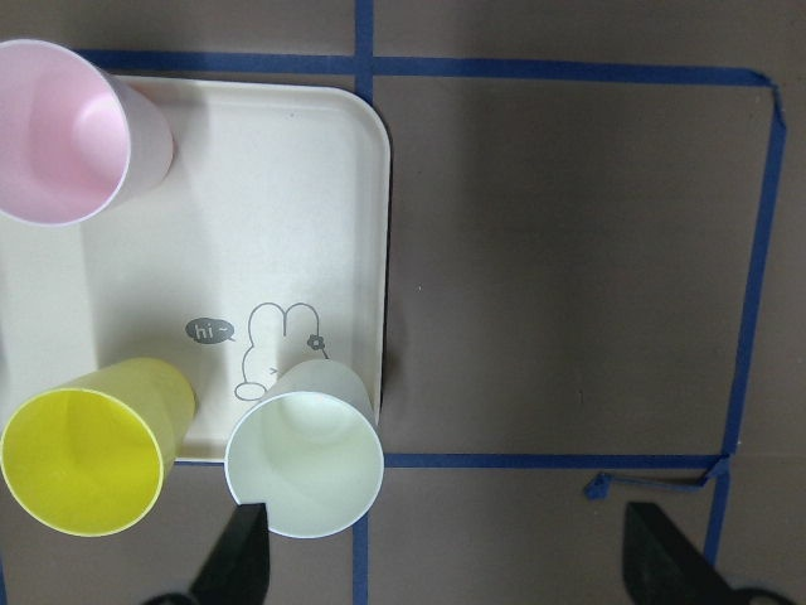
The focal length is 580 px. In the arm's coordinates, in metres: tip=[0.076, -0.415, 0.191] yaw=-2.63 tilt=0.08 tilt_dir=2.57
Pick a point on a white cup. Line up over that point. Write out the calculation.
White cup: at (304, 454)
Going straight down, the gripper lands at: (415, 339)
Offset right in the picture ~ -0.068 m
Offset up in the picture ~ -0.063 m
Picture right, in the arm's axes = (cos(yaw), sin(yaw)) = (cos(-2.63), sin(-2.63)) = (-0.872, -0.490)
Picture up, in the arm's axes = (-sin(yaw), cos(yaw)) = (0.490, -0.872)
Move = offset right * picture right + offset up * picture up = -0.068 * (-0.872, -0.490) + (-0.063) * (0.490, -0.872) = (0.028, 0.088) m
Target = tip + move = (0.076, -0.415) + (0.028, 0.088) = (0.104, -0.327) m
Length of the move = sqrt(0.028**2 + 0.088**2) = 0.092 m
Lined up already (within 0.02 m)? 0.092 >= 0.02, so no
